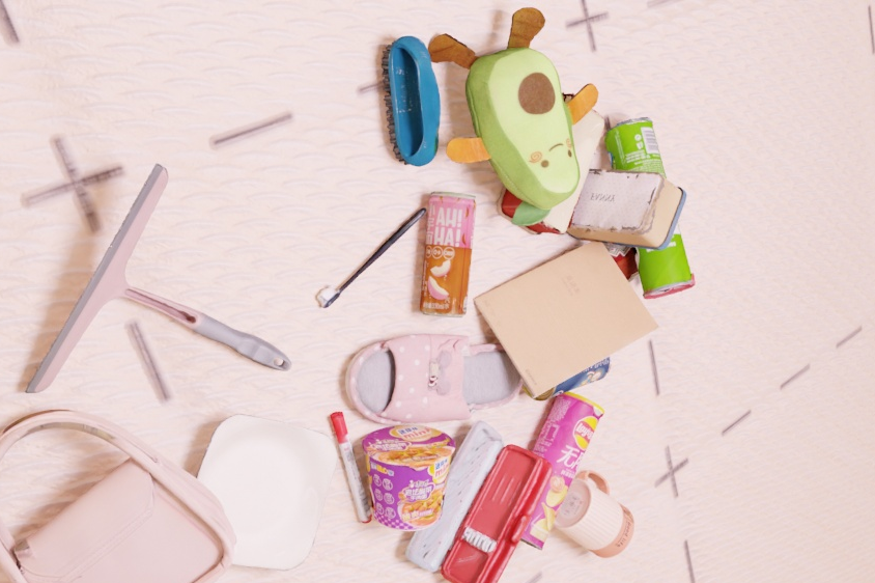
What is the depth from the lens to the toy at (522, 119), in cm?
112.8
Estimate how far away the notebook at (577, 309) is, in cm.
124.5
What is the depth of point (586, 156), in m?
1.184
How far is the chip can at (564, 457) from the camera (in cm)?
130.3
